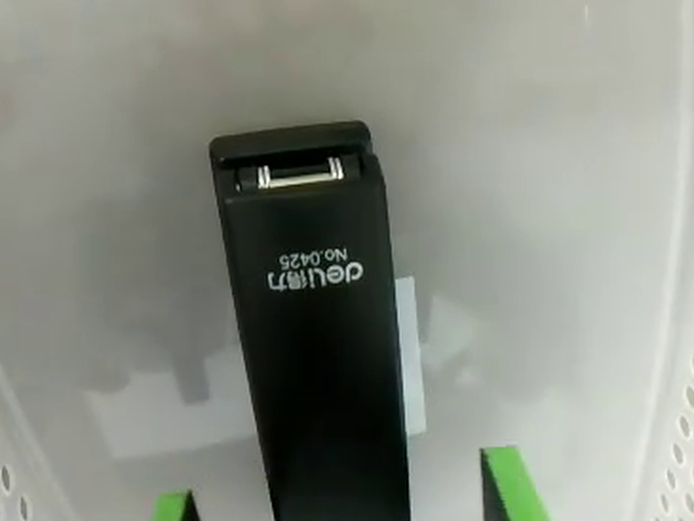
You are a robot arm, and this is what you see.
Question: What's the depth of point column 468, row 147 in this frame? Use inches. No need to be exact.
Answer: Around 6 in.

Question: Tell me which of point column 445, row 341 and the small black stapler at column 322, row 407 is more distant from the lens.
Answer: Point column 445, row 341.

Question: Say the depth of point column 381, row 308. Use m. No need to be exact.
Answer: Around 0.13 m.

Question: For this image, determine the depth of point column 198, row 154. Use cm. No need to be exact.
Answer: Around 14 cm.

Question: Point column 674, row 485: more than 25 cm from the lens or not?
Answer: Nope.

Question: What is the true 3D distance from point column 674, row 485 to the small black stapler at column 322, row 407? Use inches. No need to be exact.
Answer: Around 5 in.

